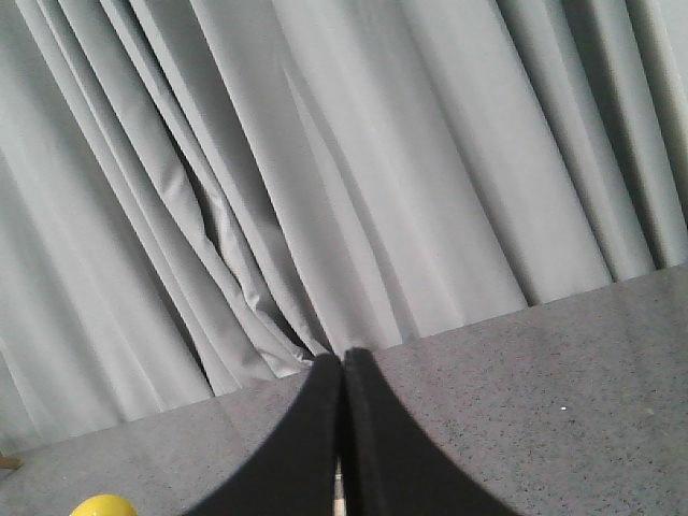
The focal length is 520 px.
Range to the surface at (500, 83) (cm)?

65.1 cm

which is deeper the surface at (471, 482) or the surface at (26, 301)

the surface at (26, 301)

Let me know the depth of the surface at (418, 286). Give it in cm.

77.3 cm

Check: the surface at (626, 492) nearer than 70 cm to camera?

yes

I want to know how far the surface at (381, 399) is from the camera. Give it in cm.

9.1 cm

